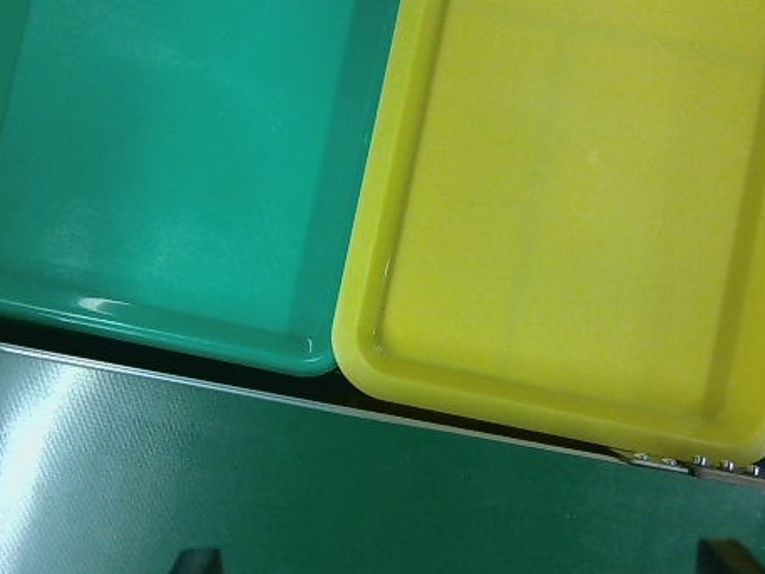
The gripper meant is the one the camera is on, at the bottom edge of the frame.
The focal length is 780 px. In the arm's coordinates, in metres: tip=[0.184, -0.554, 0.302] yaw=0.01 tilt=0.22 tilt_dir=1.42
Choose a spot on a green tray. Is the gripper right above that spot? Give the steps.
Green tray: at (156, 131)
Where the gripper would land: (406, 445)
Error right in the picture: about -0.143 m
Error up in the picture: about 0.180 m
Picture right, in the arm's axes = (cos(yaw), sin(yaw)) = (cos(0.01), sin(0.01)) = (1.000, 0.010)
Picture up, in the arm's axes = (-sin(yaw), cos(yaw)) = (-0.010, 1.000)
Move = error right * picture right + error up * picture up = -0.143 * (1.000, 0.010) + 0.180 * (-0.010, 1.000) = (-0.145, 0.179) m
Target = tip + move = (0.184, -0.554) + (-0.145, 0.179) = (0.039, -0.375) m
Distance to move = sqrt((-0.145)^2 + 0.179^2) = 0.230 m
Lined up (within 0.02 m)? 0.230 >= 0.02, so no
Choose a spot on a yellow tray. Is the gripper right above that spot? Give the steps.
Yellow tray: at (588, 226)
Where the gripper would land: (406, 445)
Error right in the picture: about 0.113 m
Error up in the picture: about 0.121 m
Picture right, in the arm's axes = (cos(yaw), sin(yaw)) = (cos(0.01), sin(0.01)) = (1.000, 0.010)
Picture up, in the arm's axes = (-sin(yaw), cos(yaw)) = (-0.010, 1.000)
Move = error right * picture right + error up * picture up = 0.113 * (1.000, 0.010) + 0.121 * (-0.010, 1.000) = (0.112, 0.122) m
Target = tip + move = (0.184, -0.554) + (0.112, 0.122) = (0.296, -0.432) m
Distance to move = sqrt(0.112^2 + 0.122^2) = 0.166 m
Lined up (within 0.02 m)? 0.166 >= 0.02, so no
